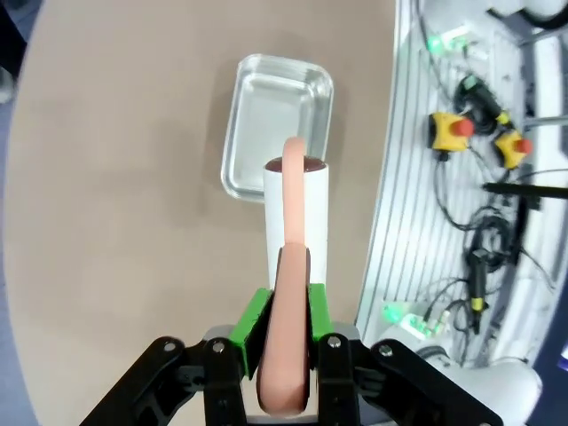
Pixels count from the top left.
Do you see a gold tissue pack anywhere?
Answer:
nope
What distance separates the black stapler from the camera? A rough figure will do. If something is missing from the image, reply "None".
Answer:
None
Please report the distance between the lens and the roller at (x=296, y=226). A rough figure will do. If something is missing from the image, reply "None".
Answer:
0.18m
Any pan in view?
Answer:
yep
